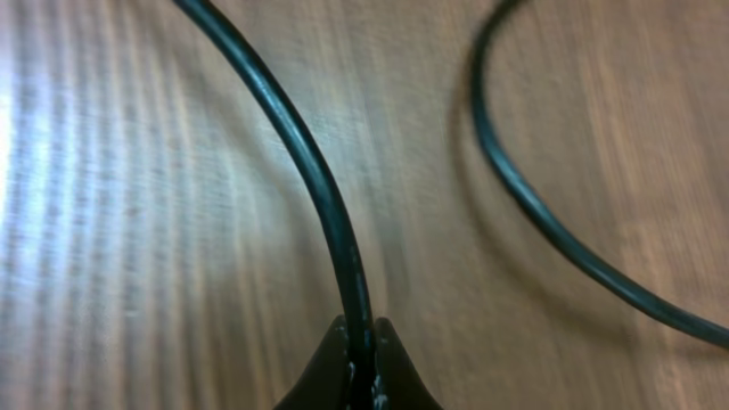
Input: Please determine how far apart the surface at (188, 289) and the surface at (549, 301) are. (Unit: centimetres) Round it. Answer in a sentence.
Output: The vector from the surface at (188, 289) to the surface at (549, 301) has a length of 11 centimeters.
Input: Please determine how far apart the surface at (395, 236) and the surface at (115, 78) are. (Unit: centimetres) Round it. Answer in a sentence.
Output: The vector from the surface at (395, 236) to the surface at (115, 78) has a length of 9 centimeters.
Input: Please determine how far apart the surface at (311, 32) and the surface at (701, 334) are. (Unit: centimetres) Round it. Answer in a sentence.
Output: The vector from the surface at (311, 32) to the surface at (701, 334) has a length of 16 centimeters.
